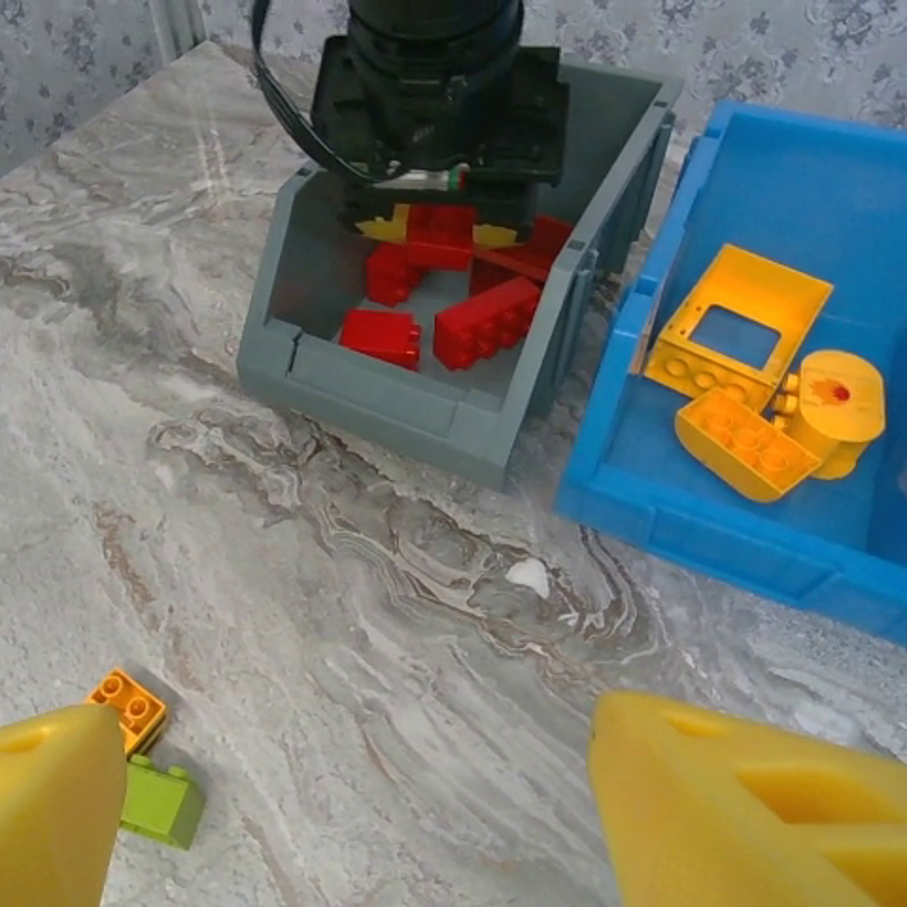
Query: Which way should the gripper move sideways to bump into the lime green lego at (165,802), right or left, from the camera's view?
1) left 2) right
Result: 1
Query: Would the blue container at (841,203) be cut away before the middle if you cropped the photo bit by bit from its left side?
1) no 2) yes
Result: 1
